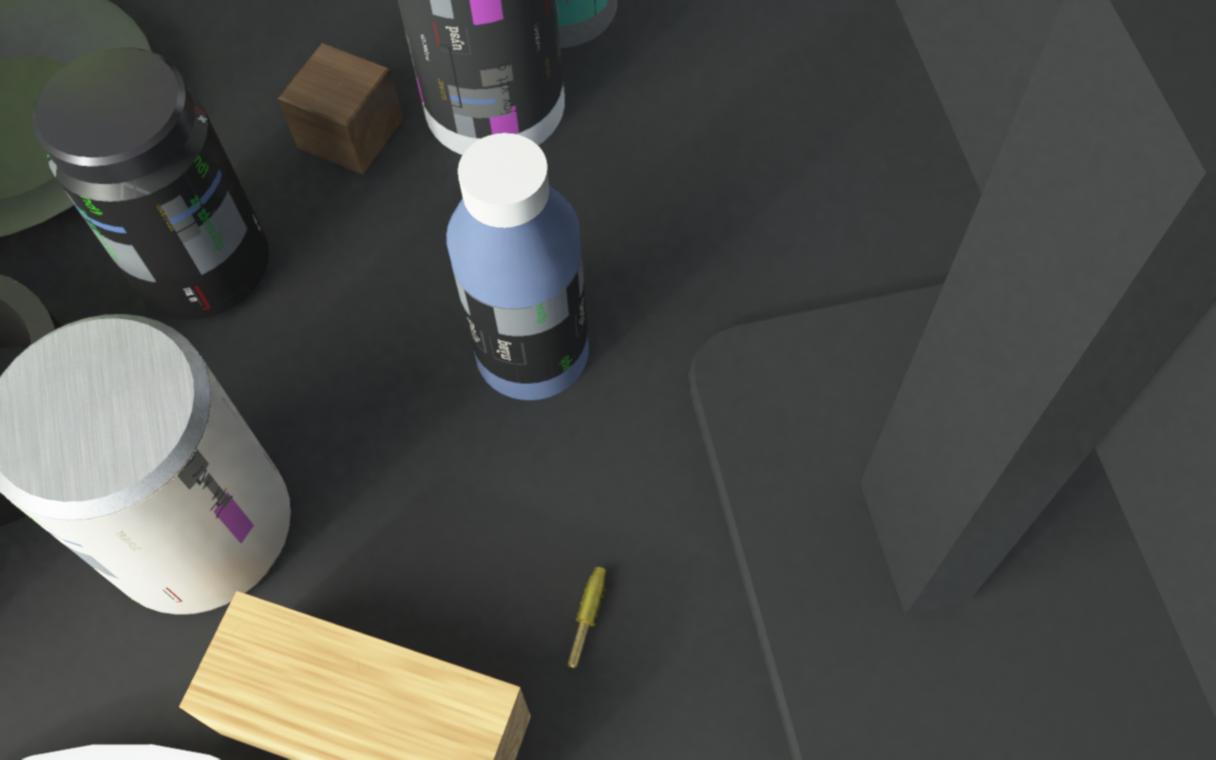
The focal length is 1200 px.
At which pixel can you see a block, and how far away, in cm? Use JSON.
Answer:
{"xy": [346, 693], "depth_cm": 40.6}

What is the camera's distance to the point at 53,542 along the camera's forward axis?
483 mm

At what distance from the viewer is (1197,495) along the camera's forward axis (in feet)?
0.933

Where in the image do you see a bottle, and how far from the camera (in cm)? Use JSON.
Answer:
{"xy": [519, 270], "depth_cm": 42.5}

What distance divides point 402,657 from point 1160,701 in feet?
0.892

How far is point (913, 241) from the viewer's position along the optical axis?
0.540 metres

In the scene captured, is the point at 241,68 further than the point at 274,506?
Yes

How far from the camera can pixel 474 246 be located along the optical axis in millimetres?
423

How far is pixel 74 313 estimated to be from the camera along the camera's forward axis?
1.747 ft

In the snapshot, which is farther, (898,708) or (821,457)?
(821,457)

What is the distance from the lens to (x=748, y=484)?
1.564 feet

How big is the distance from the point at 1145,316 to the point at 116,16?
1.683 feet

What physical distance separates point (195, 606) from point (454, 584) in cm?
9.8

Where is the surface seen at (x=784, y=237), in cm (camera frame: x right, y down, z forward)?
(8.0, -6.4, 54.3)

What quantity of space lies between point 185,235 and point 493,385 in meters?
0.136

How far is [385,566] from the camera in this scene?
475mm

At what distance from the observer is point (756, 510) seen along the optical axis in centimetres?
47.2

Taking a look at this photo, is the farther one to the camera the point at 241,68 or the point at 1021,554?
the point at 241,68

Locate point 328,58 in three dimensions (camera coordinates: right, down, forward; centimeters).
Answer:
(-12.8, -14.7, 55.0)
